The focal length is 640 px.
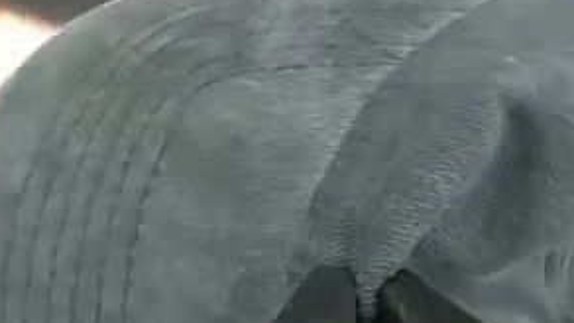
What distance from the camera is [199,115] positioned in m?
0.121

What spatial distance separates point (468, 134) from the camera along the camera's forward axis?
107mm

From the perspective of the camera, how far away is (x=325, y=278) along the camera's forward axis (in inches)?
3.78

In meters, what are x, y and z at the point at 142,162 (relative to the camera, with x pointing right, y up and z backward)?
(-0.027, 0.000, -0.121)

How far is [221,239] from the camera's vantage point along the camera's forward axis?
11.4 centimetres

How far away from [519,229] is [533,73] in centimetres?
2.7

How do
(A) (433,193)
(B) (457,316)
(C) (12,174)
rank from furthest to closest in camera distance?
(C) (12,174) → (A) (433,193) → (B) (457,316)

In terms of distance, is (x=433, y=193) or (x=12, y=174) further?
(x=12, y=174)

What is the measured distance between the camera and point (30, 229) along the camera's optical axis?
121mm

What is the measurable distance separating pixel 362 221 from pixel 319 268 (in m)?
0.011

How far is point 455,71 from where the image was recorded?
114 millimetres

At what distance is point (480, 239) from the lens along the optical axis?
4.36 inches

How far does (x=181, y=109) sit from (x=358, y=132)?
0.112ft

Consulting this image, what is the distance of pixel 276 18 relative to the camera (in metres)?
0.127

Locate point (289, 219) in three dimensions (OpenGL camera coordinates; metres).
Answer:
(0.001, -0.010, -0.112)

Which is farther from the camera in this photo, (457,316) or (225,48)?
(225,48)

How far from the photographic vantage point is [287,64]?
0.401 ft

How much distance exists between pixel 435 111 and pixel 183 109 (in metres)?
0.047

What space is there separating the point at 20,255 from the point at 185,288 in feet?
0.110

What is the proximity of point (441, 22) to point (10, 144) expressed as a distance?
3.42 inches

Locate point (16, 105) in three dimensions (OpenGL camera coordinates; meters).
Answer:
(-0.054, 0.011, -0.129)

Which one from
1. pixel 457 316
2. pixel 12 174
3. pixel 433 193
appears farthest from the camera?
pixel 12 174

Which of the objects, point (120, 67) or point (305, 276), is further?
point (120, 67)
